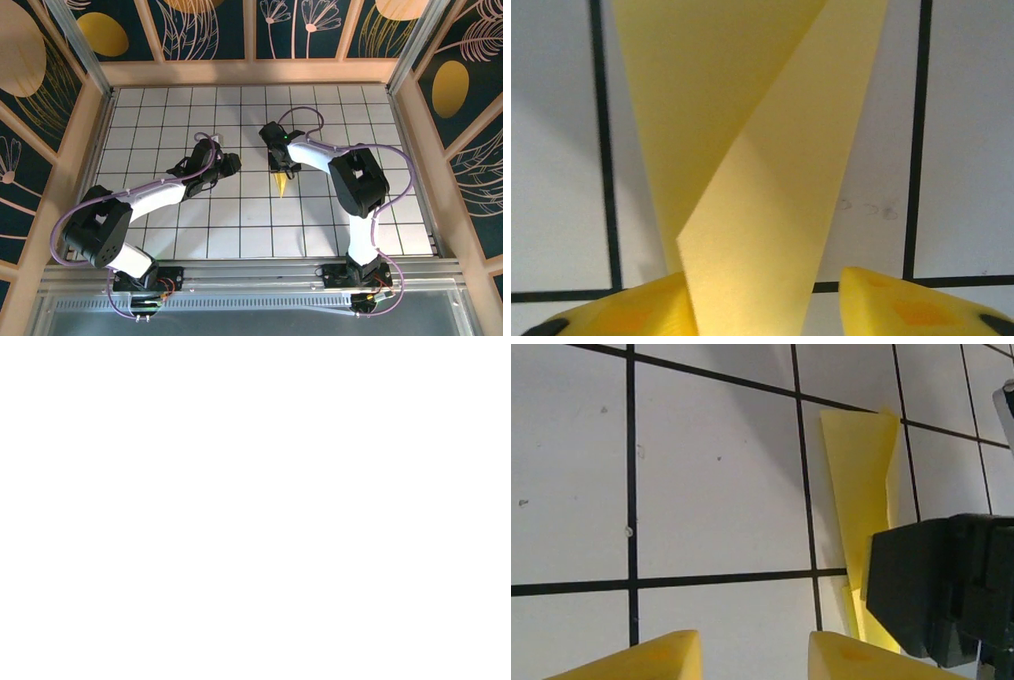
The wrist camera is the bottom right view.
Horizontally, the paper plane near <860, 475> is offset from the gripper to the right.
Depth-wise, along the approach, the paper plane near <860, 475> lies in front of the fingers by 18 centimeters.
